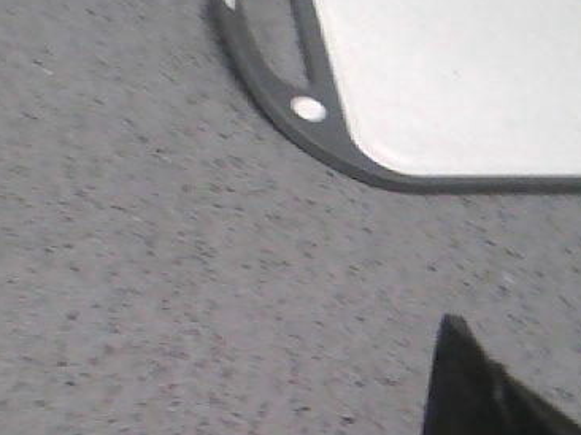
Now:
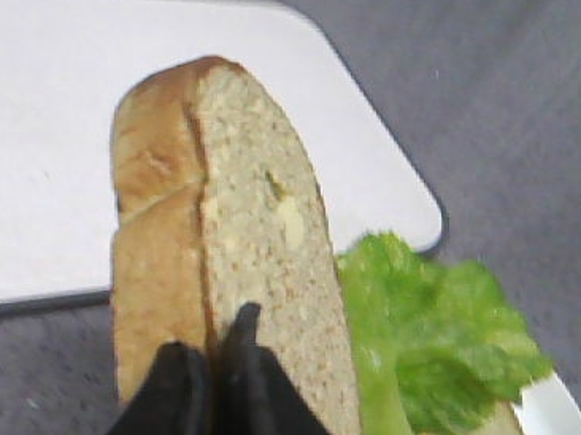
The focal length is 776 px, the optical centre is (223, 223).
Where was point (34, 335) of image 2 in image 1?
[456, 210]
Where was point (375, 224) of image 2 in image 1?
out of view
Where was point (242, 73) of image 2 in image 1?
out of view
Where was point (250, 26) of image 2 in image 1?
out of view
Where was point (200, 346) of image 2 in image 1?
out of view
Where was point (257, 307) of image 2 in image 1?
out of view
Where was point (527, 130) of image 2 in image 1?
out of view
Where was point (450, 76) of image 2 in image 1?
out of view
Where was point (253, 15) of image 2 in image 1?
out of view
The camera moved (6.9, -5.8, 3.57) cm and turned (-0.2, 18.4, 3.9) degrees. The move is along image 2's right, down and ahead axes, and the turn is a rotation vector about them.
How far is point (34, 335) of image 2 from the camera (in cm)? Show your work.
In image 1: (456, 210)
Lens distortion: small
Corrected for the turn = (456, 210) rotated by (0.2, -18.4, -3.9) degrees = (199, 201)
Parallax in x = 199 - 34 = 165 px
Pixels from centre = 199 - 223 = -24 px
Depth = (focal length * move right - pixels from centre * move ahead) / parallax = (776 * 6.9 - (-24) * 3.57) / 165 = (5354.4 - (-85.68)) / 165 = 5440.08 / 165 = 33.0 cm
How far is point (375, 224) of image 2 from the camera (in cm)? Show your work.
In image 1: out of view, so can't triangulate
Depth by eye: about 44.5 cm
